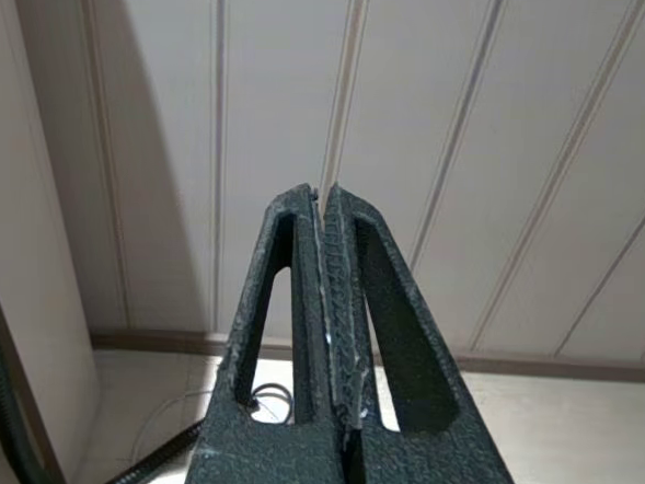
Query: Checking: how far is the surface at (111,241) from my camera right now, in inches?
Result: around 34.1 inches
Query: Which is closest to the camera between the surface at (59,411) and the surface at (297,18)?
Result: the surface at (297,18)
Query: what is distance between the surface at (111,241) and the surface at (475,55)
I need it in inches.
Result: around 19.4 inches
Query: How far are the surface at (107,43) and the surface at (59,411) from each other, in inches?
Result: around 16.5 inches
Query: How far does the camera sit from the surface at (121,68), in inches?
Result: around 26.1 inches
Query: Given the surface at (475,55) and the surface at (186,395), return the one farther from the camera.
Result: the surface at (186,395)
